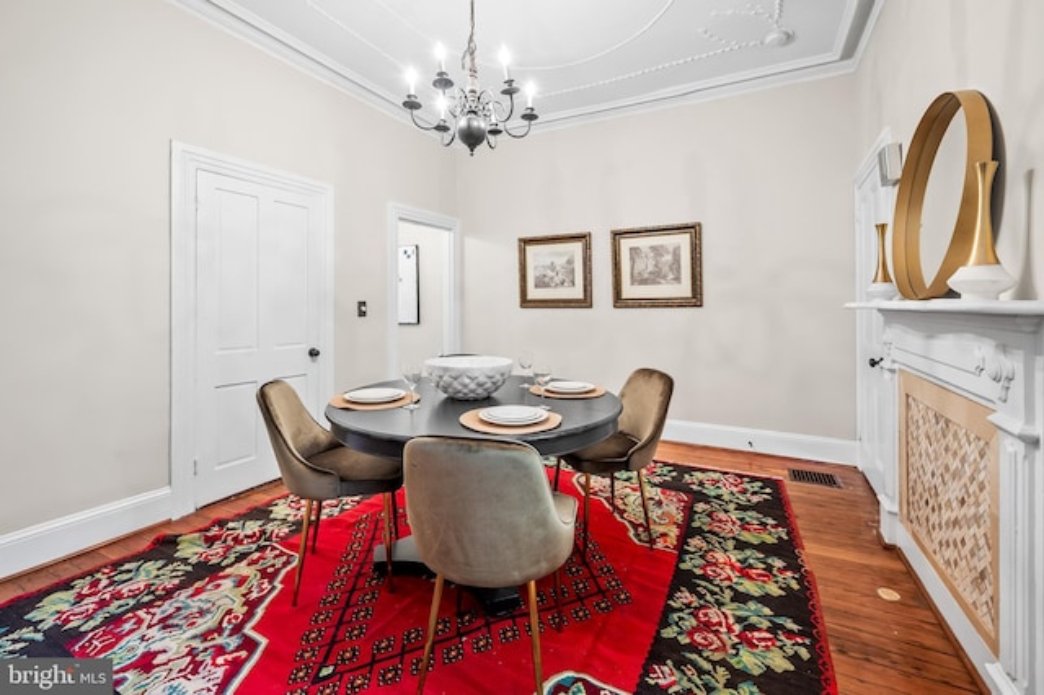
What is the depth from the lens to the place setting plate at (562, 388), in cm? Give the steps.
Edge pixels: (529, 387), (604, 391)
Real size across the line of sight ~ 35.3 cm
Apparent size = sqrt((604 - 529)**2 + (391 - 387)**2) = 75 px
Focal length ~ 470 px
Depth = focal length * real size / apparent size = 470 * 35.3 / 75 = 221.2 cm
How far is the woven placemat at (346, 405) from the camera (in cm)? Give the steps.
Edge pixels: (327, 404), (419, 400)
Real size across the line of sight ~ 39.1 cm
Apparent size = sqrt((419 - 327)**2 + (404 - 400)**2) = 92 px
Depth = focal length * real size / apparent size = 470 * 39.1 / 92 = 199.8 cm
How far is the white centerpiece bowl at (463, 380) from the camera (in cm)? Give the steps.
Edge pixels: (424, 373), (512, 373)
Real size across the line of sight ~ 37.7 cm
Apparent size = 512 - 424 = 88 px
Depth = focal length * real size / apparent size = 470 * 37.7 / 88 = 201.4 cm
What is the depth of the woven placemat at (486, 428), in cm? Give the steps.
Edge pixels: (459, 421), (561, 423)
Real size across the line of sight ~ 35.5 cm
Apparent size = sqrt((561 - 459)**2 + (423 - 421)**2) = 102 px
Depth = focal length * real size / apparent size = 470 * 35.5 / 102 = 163.6 cm
